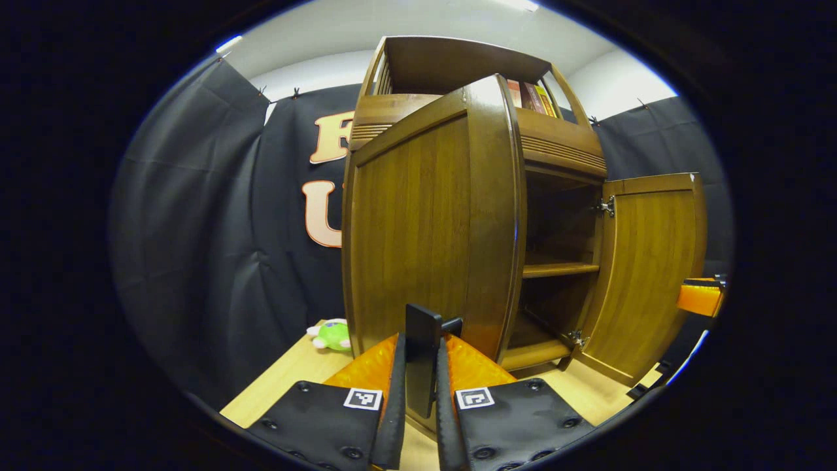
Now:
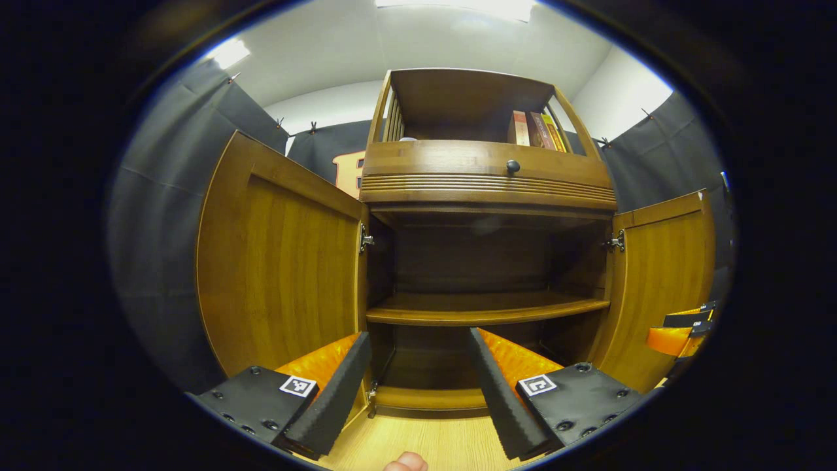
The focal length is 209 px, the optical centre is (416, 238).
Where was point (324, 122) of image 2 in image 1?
[308, 88]
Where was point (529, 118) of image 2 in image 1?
[523, 88]
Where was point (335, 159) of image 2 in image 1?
[317, 121]
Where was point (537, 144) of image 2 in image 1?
[530, 109]
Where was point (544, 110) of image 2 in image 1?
[538, 82]
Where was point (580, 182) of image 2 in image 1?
[572, 146]
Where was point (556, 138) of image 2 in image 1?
[548, 108]
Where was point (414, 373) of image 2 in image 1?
hidden
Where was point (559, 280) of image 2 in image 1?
[545, 245]
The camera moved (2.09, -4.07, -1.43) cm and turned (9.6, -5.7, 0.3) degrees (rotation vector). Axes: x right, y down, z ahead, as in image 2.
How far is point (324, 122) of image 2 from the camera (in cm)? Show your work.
Same point in image 1: (308, 88)
Lens distortion: too large to triangulate
Estimated depth ≈ 113.7 cm
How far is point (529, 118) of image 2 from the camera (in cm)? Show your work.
Same point in image 1: (523, 88)
Lens distortion: too large to triangulate
Estimated depth ≈ 54.8 cm
